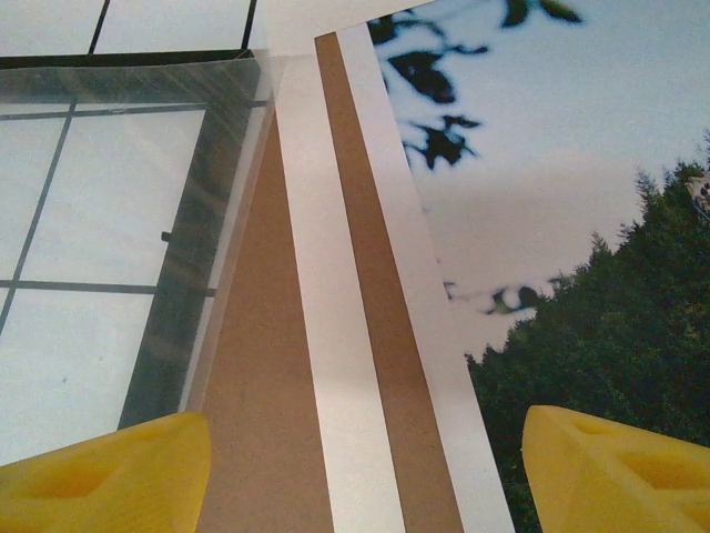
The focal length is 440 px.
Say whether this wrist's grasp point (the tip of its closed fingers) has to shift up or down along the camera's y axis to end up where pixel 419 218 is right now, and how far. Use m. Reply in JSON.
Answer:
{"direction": "up", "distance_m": 0.057}

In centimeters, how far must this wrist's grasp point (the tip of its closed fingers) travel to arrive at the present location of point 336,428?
7.7

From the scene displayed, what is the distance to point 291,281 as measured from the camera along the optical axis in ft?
0.615

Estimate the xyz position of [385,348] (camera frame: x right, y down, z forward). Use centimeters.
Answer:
(1.2, 3.0, 17.1)

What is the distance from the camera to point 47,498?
0.063 metres

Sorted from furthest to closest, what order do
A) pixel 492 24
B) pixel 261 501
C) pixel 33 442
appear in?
1. pixel 492 24
2. pixel 33 442
3. pixel 261 501

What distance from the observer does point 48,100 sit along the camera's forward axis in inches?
9.87

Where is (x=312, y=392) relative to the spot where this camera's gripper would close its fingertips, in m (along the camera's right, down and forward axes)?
(-0.019, 0.013, 0.078)

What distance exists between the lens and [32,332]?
0.671ft

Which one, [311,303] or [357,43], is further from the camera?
[357,43]

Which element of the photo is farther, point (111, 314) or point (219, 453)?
point (111, 314)

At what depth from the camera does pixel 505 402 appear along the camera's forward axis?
6.20 inches

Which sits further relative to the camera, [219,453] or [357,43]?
[357,43]

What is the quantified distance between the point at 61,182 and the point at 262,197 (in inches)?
4.59

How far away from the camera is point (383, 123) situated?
20.4 cm

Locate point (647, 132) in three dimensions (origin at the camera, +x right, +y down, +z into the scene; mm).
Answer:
(121, -57, 179)

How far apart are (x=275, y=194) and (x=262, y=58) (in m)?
0.083

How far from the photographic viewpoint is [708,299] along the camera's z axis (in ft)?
0.510

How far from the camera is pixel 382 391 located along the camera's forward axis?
0.167 metres

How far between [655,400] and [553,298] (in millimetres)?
47

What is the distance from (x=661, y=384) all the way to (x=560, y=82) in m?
0.131

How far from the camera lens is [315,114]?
21.2 centimetres

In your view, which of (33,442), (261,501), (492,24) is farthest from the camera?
(492,24)

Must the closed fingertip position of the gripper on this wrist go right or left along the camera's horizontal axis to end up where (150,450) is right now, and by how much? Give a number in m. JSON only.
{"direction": "left", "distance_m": 0.036}

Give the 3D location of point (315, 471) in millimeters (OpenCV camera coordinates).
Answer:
(-14, 74, 162)

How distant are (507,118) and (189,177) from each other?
0.152 metres
